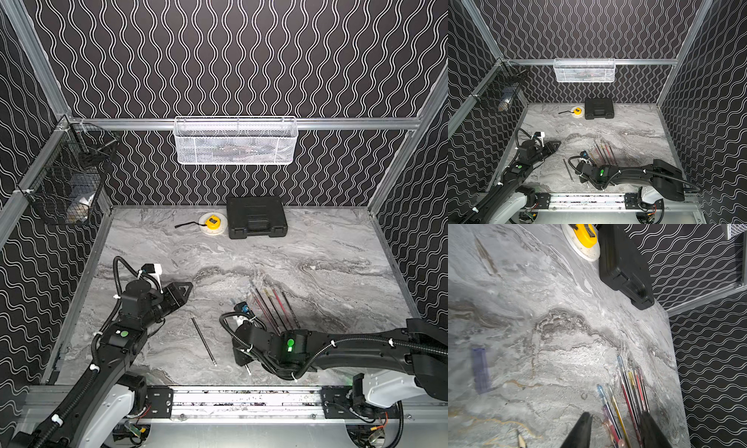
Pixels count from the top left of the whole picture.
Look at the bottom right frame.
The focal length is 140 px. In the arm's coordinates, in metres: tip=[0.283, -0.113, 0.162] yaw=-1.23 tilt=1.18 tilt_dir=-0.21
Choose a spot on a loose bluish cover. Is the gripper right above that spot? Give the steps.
Loose bluish cover: at (481, 372)
Where the gripper would land: (526, 416)
Offset right in the picture ≈ -0.057 m
Offset up in the picture ≈ 0.043 m
Picture right, in the arm's axes = (cos(yaw), sin(yaw)) = (cos(-1.23), sin(-1.23)) = (0.334, -0.942)
Picture up, in the arm's axes = (-sin(yaw), cos(yaw)) = (0.942, 0.334)
Move = offset right × picture right + offset up × picture up = -0.057 × (0.334, -0.942) + 0.043 × (0.942, 0.334) = (0.021, 0.068) m
New position = tip + move = (0.283, -0.113) + (0.021, 0.068) = (0.304, -0.045) m
Length of the move = √(0.021² + 0.068²) = 0.071 m
Lined up (within 0.02 m)? 0.071 ≥ 0.02, so no
